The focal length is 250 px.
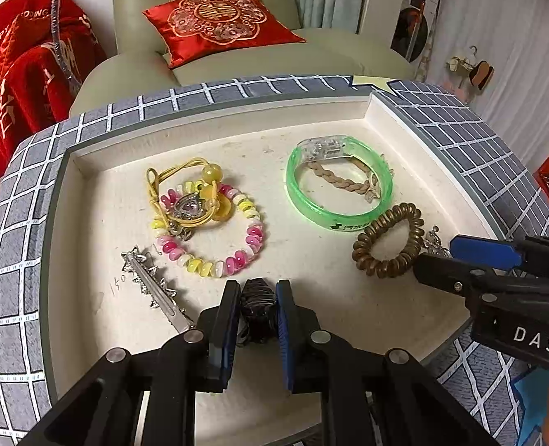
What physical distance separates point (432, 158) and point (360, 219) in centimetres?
10.7

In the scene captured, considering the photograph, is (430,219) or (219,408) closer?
(219,408)

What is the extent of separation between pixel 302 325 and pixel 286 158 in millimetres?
137

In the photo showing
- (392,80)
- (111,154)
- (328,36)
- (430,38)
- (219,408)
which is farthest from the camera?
(430,38)

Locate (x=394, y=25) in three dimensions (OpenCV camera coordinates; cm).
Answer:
(62.3, -98.9, 88.6)

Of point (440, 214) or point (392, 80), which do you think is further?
point (392, 80)

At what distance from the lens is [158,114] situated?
23.6 centimetres

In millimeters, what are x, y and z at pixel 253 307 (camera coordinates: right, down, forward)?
(-9, 38, 111)

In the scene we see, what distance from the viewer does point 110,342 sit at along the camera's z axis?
105 millimetres

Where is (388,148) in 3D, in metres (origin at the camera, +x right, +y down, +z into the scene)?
(0.112, -0.072, 0.224)

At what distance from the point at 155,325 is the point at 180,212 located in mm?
68

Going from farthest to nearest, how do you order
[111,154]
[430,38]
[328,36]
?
[430,38] > [328,36] > [111,154]

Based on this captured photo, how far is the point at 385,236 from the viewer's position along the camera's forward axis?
0.161 metres

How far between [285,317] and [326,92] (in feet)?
0.669

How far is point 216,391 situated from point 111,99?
510 millimetres

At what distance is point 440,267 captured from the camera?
0.394ft

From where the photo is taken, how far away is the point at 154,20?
57.2 centimetres

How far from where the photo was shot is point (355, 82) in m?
0.315

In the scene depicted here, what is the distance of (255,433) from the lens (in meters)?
0.091

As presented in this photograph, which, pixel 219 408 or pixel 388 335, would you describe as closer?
pixel 219 408

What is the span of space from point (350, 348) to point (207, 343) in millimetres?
47

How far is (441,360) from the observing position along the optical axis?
0.382 ft

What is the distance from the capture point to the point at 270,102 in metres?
0.196
